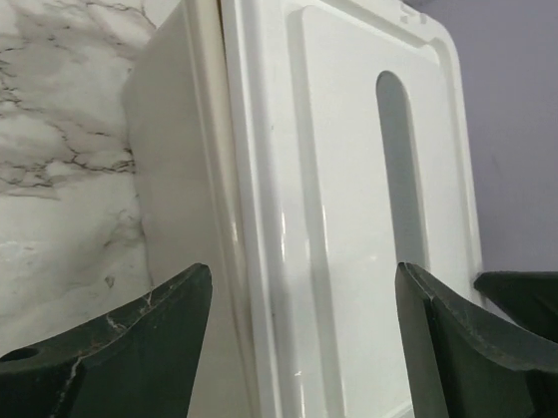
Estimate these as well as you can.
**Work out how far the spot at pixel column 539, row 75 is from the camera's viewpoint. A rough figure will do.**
52 centimeters

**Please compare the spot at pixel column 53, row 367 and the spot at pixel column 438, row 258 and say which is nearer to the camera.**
The spot at pixel column 53, row 367

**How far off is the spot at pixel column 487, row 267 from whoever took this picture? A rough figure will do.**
59 centimeters

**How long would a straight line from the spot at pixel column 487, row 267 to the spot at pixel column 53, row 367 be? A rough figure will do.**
62 centimeters

